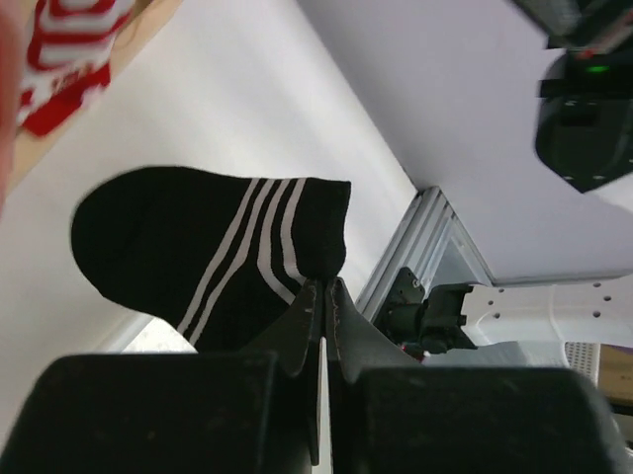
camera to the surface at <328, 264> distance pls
15.8cm.
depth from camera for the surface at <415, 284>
67.2cm.
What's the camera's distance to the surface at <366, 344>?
8.2cm.
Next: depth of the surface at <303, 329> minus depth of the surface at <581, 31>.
-3.5cm.
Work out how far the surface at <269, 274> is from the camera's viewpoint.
17.1cm.
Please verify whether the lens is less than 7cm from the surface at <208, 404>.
Yep.
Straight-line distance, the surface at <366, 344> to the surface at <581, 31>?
12.7cm.
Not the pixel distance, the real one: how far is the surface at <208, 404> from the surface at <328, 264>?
12.7cm.
